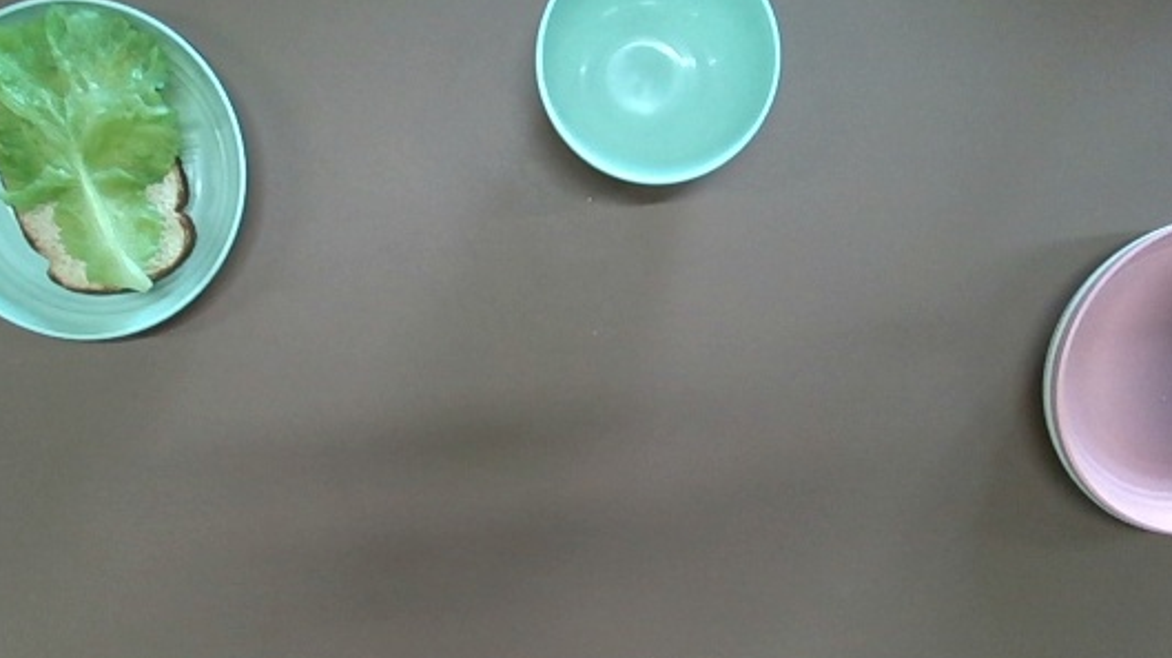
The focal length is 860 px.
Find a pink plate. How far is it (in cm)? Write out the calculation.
Location: (1131, 384)
Edges: (1113, 253), (1113, 515)
Size in the image = 515 − 253 = 262 px
Actual size ≈ 16.4 cm
Depth = focal length × actual size ÷ size in the image = 860 × 16.4 ÷ 262 = 53.8 cm
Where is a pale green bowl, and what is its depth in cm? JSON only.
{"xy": [659, 56], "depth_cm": 50.1}
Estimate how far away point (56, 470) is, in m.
0.550
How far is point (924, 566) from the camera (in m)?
0.558
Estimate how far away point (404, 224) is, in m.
0.531
